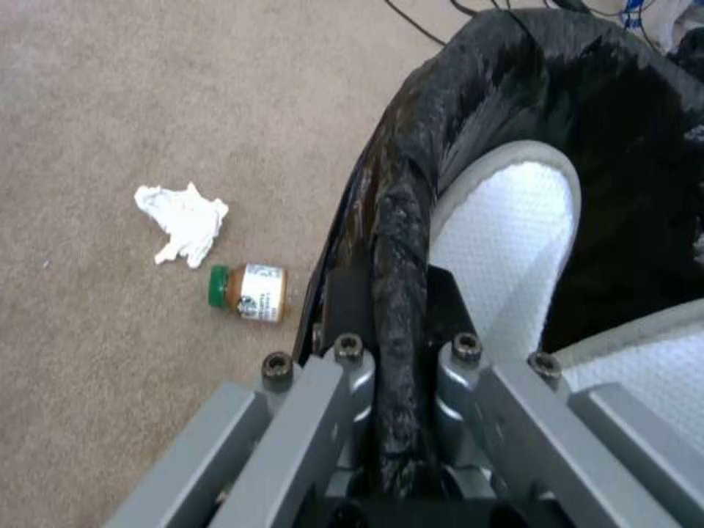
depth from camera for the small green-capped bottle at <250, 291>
About 43.0 centimeters from the camera.
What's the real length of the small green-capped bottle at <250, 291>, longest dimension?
close to 9.1 centimeters
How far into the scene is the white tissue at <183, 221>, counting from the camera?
47.7 centimeters from the camera.
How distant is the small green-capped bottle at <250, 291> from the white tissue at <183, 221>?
That's roughly 13.1 centimeters.
